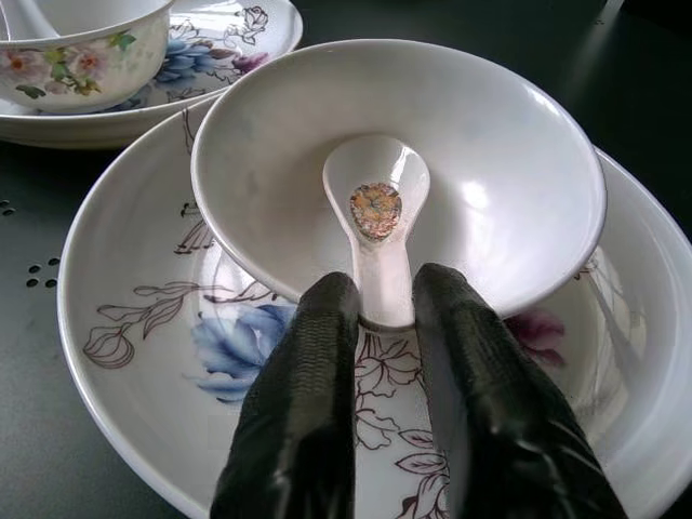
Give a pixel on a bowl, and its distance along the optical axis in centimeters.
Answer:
[488,162], 17.2 centimeters

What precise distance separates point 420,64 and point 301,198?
7.2 cm

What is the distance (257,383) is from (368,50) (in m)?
0.15

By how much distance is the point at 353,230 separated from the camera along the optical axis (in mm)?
159

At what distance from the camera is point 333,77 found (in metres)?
0.17

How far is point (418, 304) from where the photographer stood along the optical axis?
9.7 centimetres

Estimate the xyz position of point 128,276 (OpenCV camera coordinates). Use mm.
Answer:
(-74, 7, 148)

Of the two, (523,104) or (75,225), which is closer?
(75,225)

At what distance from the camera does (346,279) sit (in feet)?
0.34

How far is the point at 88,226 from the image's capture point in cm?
14.4

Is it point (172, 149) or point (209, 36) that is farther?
point (209, 36)

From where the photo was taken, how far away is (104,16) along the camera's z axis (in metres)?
0.25

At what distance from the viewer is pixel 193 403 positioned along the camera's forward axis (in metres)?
0.13

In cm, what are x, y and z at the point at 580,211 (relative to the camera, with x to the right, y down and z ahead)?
(7.4, -1.4, 13.7)

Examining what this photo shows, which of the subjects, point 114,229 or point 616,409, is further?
point 114,229

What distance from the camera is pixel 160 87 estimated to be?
0.841 ft

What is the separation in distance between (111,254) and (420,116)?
12.9 cm

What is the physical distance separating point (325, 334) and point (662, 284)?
5.71 inches

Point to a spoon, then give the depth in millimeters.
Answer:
[378,231], 157 millimeters
